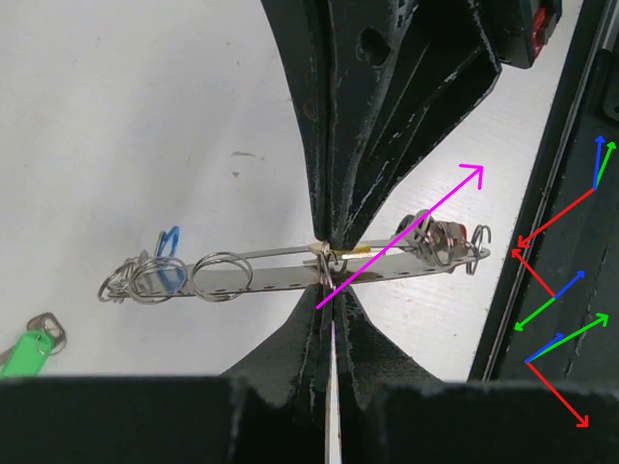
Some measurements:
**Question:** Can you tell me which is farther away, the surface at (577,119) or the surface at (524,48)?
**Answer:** Farther: the surface at (577,119)

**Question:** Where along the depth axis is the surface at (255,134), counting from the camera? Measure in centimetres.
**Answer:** About 36.8 cm from the camera.

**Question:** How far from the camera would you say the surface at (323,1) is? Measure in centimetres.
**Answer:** 10.9 cm, roughly.

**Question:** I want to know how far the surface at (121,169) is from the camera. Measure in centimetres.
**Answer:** Around 35.4 cm.

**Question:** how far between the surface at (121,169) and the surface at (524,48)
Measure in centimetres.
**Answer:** That's roughly 30.0 cm.

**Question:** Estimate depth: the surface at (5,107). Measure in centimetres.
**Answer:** Roughly 34.5 cm from the viewpoint.

